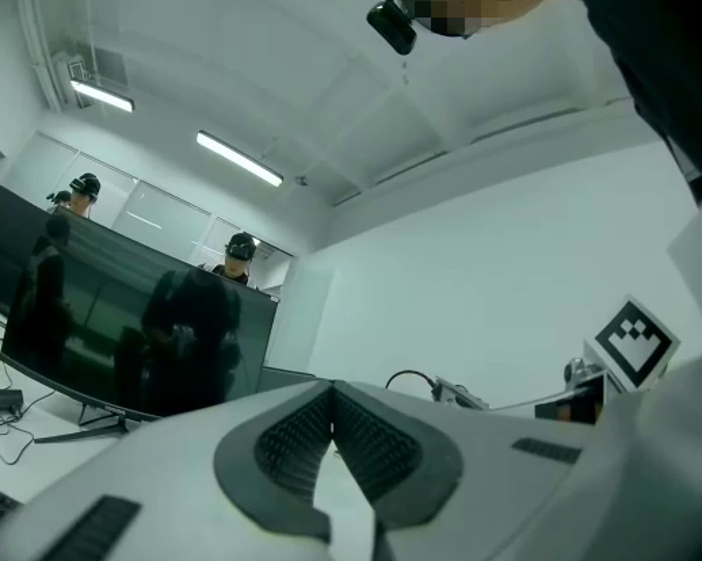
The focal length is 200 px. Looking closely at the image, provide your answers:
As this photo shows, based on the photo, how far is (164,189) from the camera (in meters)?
1.969

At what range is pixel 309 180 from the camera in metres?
3.317

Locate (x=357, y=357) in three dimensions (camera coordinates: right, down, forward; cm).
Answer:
(6.1, 69.7, 179.6)

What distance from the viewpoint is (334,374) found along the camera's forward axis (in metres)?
1.906

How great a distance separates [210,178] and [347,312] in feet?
8.877

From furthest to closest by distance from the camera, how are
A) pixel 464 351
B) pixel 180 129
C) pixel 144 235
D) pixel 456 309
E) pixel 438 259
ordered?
pixel 180 129 → pixel 144 235 → pixel 438 259 → pixel 456 309 → pixel 464 351

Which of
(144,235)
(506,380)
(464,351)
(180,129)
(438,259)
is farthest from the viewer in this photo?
(180,129)

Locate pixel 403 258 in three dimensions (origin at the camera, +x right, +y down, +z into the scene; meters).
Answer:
(0.476, -0.204, 1.842)

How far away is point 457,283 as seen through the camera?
139.6cm

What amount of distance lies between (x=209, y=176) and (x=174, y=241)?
1086 mm

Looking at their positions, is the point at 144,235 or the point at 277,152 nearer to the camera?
the point at 144,235

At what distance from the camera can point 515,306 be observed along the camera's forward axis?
1.058 m

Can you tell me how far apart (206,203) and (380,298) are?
262.5 centimetres

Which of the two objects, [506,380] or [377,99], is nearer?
[506,380]

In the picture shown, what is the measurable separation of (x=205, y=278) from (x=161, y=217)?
2753 millimetres

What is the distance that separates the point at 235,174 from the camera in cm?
262.4

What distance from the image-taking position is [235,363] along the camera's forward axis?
0.419 m

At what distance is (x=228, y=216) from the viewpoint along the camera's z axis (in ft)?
8.353

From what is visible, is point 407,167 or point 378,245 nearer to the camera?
point 378,245

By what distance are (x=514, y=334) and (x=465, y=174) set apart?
1.712 m

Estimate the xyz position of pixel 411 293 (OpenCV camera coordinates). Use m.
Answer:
(0.494, 0.105, 1.649)

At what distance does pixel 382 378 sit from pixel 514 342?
3.167 feet

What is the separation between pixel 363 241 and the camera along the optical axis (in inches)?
92.69
